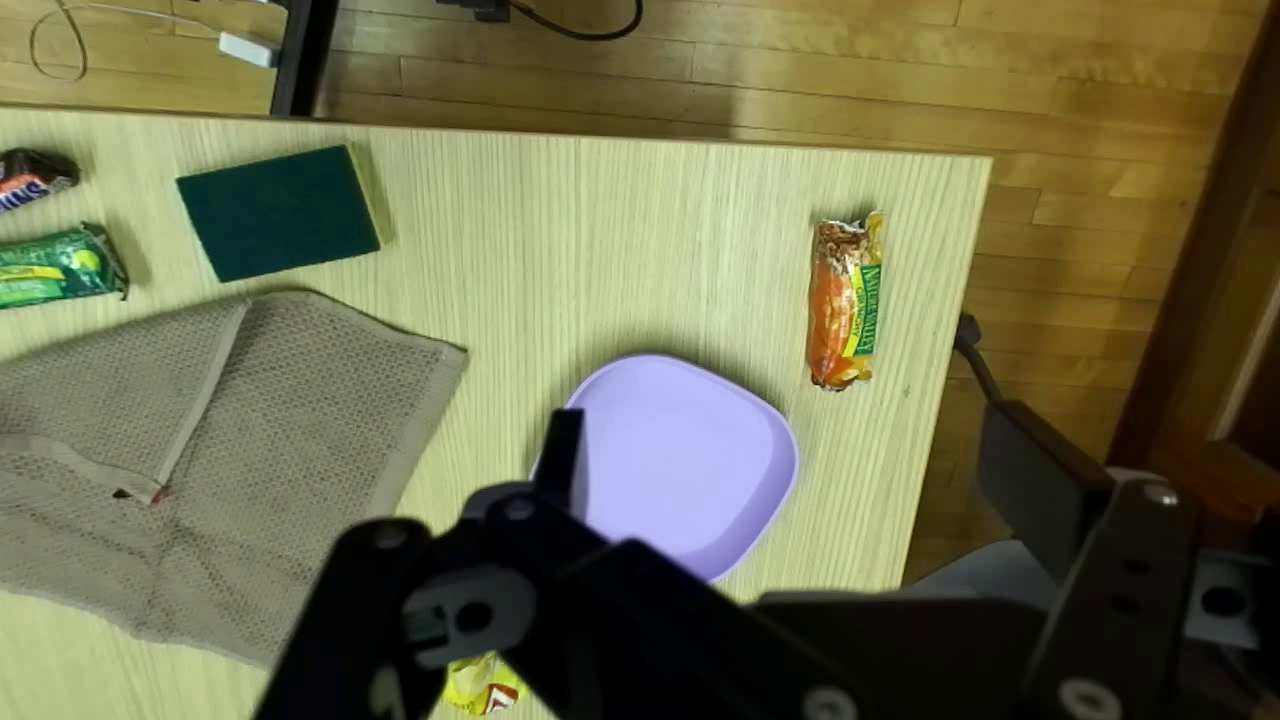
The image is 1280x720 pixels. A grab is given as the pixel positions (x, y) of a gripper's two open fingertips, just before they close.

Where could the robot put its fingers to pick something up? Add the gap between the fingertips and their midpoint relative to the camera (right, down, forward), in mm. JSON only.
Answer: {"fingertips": [[261, 142], [312, 277]], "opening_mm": 90, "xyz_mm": [-236, -92, 480]}

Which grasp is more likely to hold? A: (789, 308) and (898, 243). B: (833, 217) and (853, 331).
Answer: A

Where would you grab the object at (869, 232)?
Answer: [[796, 303], [883, 297]]

